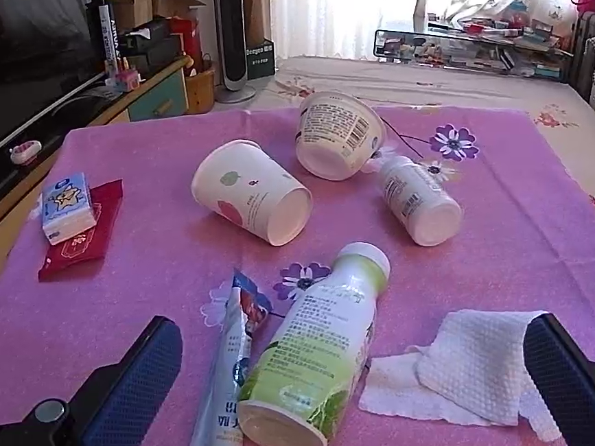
**In this photo, which way should my eyes move to go from the paper cup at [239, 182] to the small white bottle at [429, 213], right or left?**
Right.

**If you flipped this picture across its horizontal axis, on which side of the small white bottle at [429, 213] would the paper cup be: left or right?**
Left.

